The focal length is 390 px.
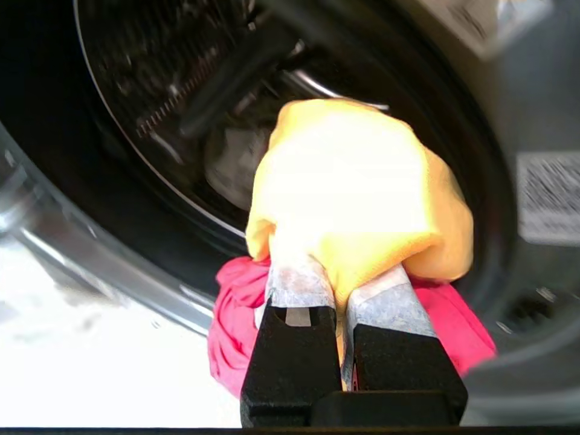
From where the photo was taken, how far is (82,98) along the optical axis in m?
0.414

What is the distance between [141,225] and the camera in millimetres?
475

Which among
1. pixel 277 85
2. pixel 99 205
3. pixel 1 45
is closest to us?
pixel 1 45

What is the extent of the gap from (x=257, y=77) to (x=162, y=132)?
0.220 m

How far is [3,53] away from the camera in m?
0.326

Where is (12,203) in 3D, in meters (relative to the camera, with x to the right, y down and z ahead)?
(-0.289, -0.015, 0.407)

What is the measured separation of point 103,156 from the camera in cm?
44.8

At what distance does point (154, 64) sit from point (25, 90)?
0.634ft

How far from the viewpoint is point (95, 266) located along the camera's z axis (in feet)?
1.675

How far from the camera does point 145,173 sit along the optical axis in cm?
49.3

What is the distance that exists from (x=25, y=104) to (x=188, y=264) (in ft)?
0.793

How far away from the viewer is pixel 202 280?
0.493 meters

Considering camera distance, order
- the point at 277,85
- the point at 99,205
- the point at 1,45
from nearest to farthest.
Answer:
the point at 1,45 < the point at 99,205 < the point at 277,85

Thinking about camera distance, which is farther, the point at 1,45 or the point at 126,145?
the point at 126,145

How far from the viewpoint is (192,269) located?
1.615ft

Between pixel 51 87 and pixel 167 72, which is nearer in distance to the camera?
pixel 51 87

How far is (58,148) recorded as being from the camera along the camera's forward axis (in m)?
0.399

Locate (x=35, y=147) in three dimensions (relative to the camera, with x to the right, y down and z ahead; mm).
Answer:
(-247, -68, 378)

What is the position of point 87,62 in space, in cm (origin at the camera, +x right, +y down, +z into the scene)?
(-21.2, -16.2, 40.8)

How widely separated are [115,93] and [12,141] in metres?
0.132

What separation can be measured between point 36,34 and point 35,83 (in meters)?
0.043

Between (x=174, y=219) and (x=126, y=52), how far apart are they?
205mm
